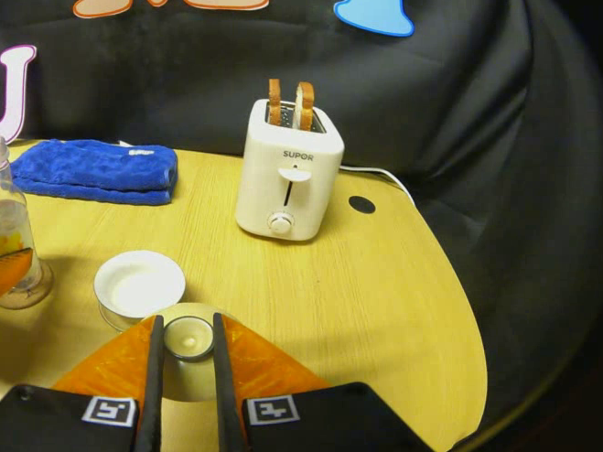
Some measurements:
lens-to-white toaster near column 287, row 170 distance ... 13.5in
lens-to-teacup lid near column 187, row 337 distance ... 5.1in
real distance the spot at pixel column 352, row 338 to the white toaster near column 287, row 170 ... 9.3in
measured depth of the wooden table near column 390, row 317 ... 14.1in
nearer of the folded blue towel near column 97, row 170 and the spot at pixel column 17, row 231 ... the spot at pixel column 17, row 231
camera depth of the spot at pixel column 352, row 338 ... 12.7in
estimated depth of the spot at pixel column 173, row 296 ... 9.6in
